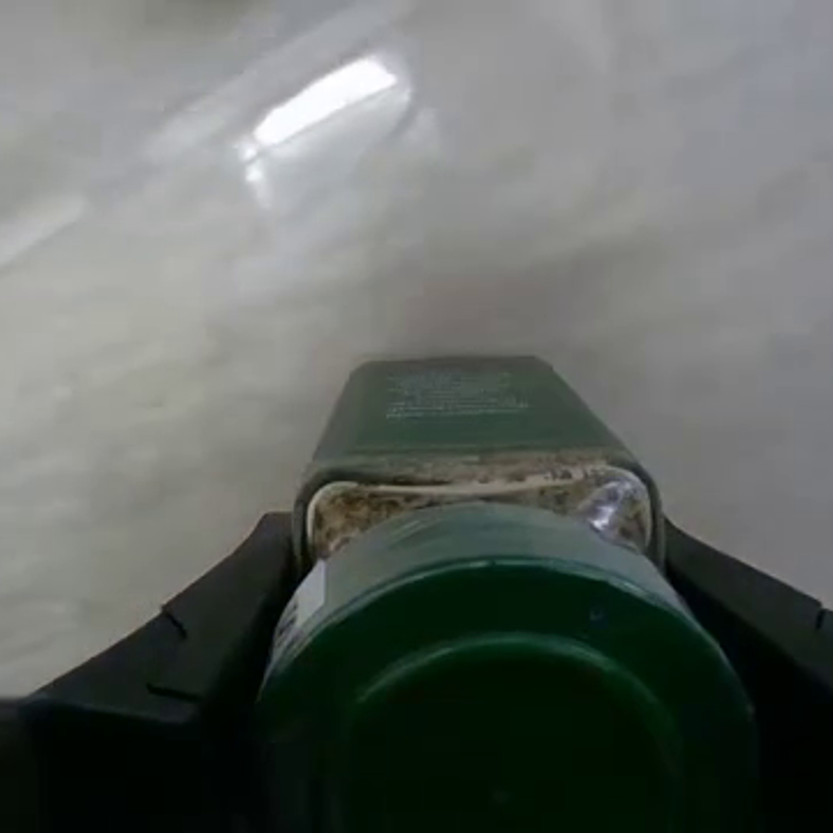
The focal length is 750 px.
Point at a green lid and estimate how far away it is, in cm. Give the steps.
Position in the image: (503, 693)
Opposite edges: (271, 668), (727, 668)
Apparent size = 727 - 271 = 456 px
Physical size: about 3.9 cm
Distance from the camera = focal length * physical size / apparent size = 750 * 3.9 / 456 = 6.4 cm
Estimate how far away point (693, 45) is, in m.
0.16
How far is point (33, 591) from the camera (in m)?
0.19
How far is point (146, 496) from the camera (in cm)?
18.5
